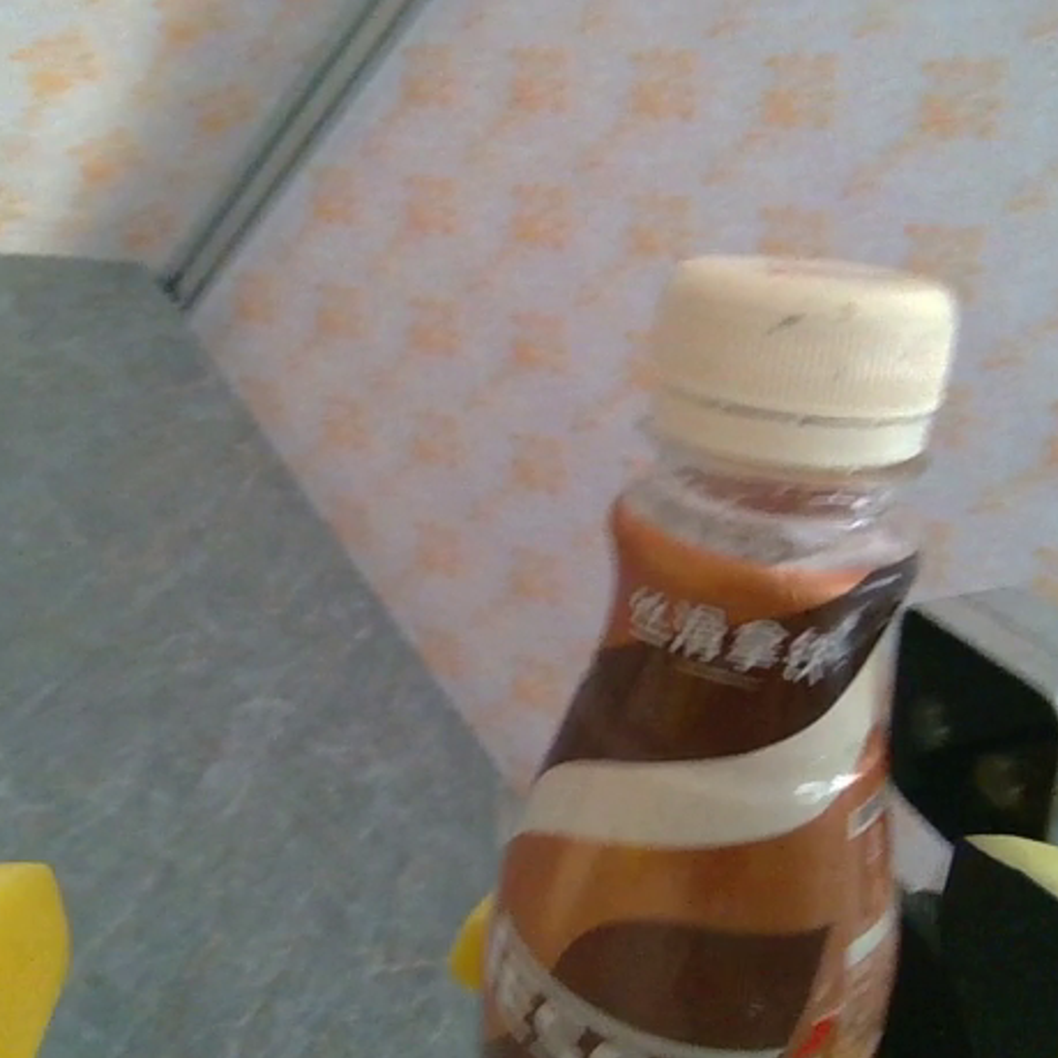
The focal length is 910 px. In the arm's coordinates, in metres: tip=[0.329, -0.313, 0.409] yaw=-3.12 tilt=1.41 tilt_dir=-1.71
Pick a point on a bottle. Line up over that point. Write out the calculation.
Bottle: at (729, 777)
Going straight down, the gripper lands: left of the picture
Offset right in the picture: about 0.019 m
Offset up in the picture: about 0.015 m
Picture right, in the arm's axes = (cos(yaw), sin(yaw)) = (cos(-3.12), sin(-3.12)) = (-1.000, -0.022)
Picture up, in the arm's axes = (-sin(yaw), cos(yaw)) = (0.022, -1.000)
Move = offset right * picture right + offset up * picture up = 0.019 * (-1.000, -0.022) + 0.015 * (0.022, -1.000) = (-0.019, -0.015) m
New position = tip + move = (0.329, -0.313) + (-0.019, -0.015) = (0.310, -0.328) m
Distance to move = sqrt((-0.019)^2 + (-0.015)^2) = 0.024 m
Lined up to begin with (within 0.02 m)? 0.024 >= 0.02, so no
